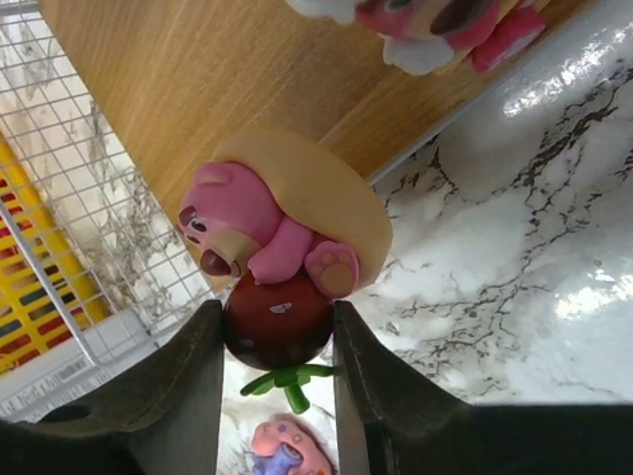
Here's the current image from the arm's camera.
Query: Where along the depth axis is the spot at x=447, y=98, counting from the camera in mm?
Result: 142 mm.
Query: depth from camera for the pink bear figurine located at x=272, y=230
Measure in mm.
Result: 143 mm.
